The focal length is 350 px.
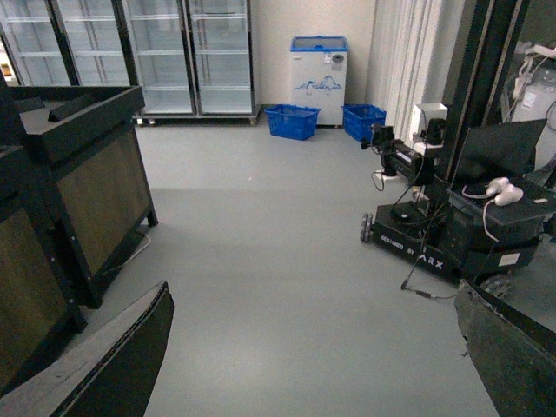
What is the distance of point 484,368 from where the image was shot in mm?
87

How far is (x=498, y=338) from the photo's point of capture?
0.269ft

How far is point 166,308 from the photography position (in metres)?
0.09

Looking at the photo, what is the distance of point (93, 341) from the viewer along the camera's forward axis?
6.8cm

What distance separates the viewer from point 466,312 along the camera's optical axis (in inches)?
3.74

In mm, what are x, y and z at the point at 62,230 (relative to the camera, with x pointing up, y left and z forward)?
(-56, 675, 1070)

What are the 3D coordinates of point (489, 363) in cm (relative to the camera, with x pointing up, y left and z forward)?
(-3.8, -5.3, 8.6)

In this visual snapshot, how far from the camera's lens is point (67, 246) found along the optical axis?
110.0cm

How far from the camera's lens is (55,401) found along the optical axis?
61mm

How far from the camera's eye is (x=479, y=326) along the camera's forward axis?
88 mm

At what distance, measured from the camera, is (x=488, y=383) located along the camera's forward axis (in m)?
0.09

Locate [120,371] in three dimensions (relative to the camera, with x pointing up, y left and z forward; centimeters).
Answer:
(-3.5, 3.5, 7.5)

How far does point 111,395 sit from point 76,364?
0.048ft

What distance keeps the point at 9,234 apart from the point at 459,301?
1.09 m
